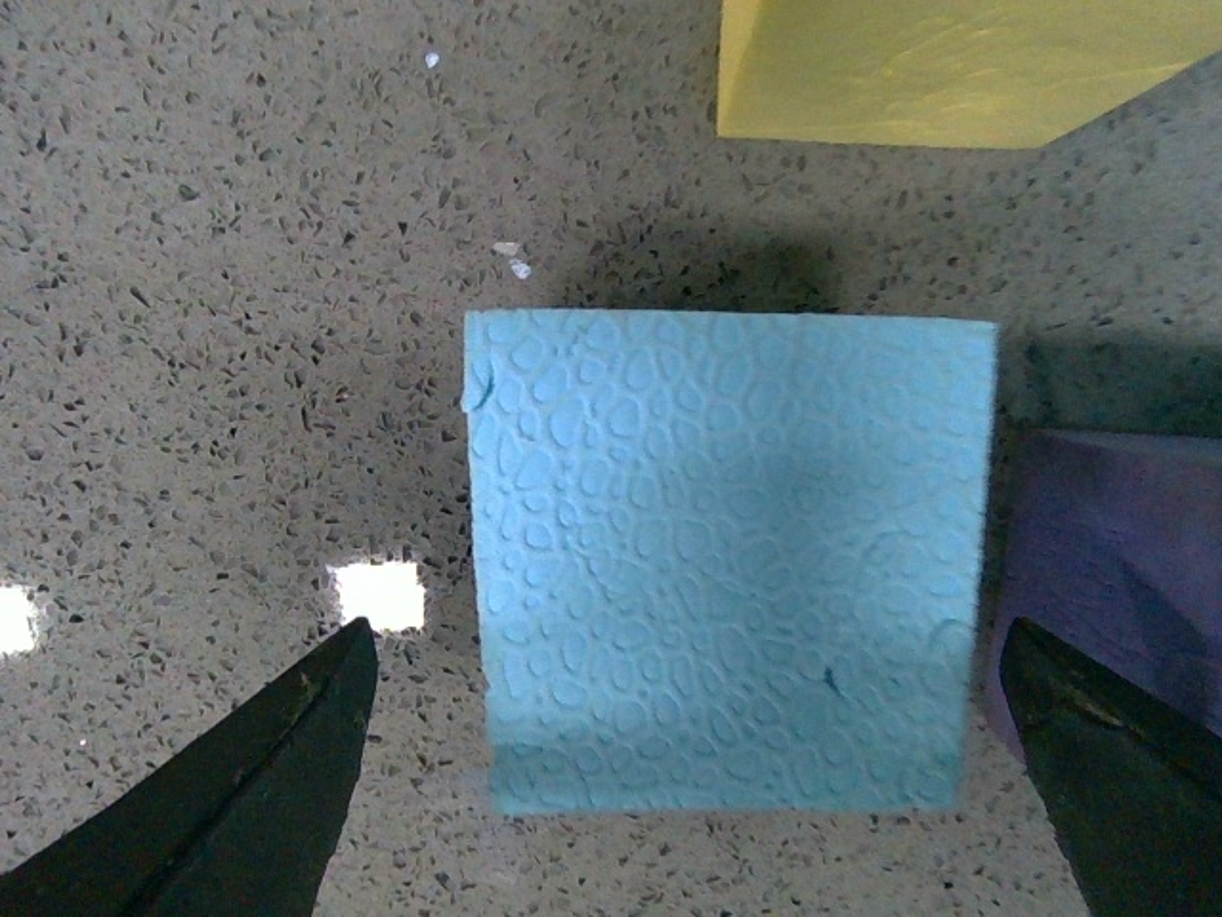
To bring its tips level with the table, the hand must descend 4.2 centimetres.
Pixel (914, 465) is 5.9 centimetres above the table.
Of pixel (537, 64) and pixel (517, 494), pixel (537, 64) is lower.
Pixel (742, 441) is 5.9 centimetres above the table.
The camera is 13.9 centimetres above the table.
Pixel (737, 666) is 5.9 centimetres above the table.
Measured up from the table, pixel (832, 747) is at 5.9 centimetres.
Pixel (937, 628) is 6.0 centimetres above the table.
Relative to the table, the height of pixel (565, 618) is 5.9 centimetres.
